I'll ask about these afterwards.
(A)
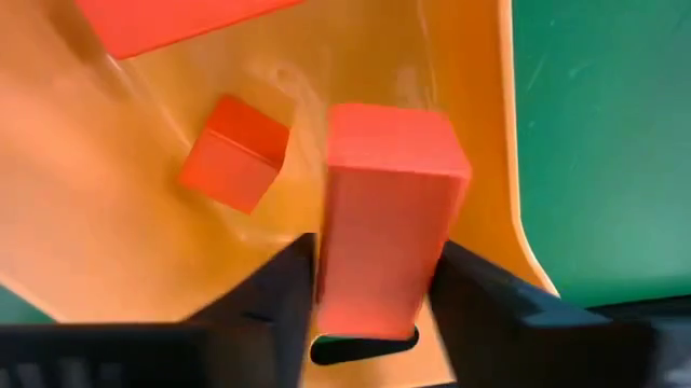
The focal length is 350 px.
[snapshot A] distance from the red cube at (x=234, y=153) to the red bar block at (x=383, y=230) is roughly 7.8 centimetres
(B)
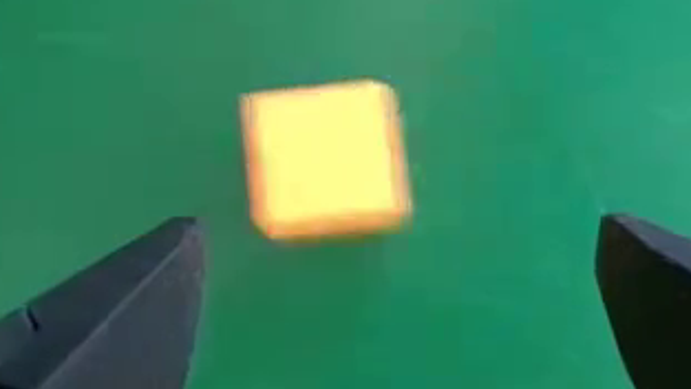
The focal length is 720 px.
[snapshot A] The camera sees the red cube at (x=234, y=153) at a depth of 13.5 centimetres.
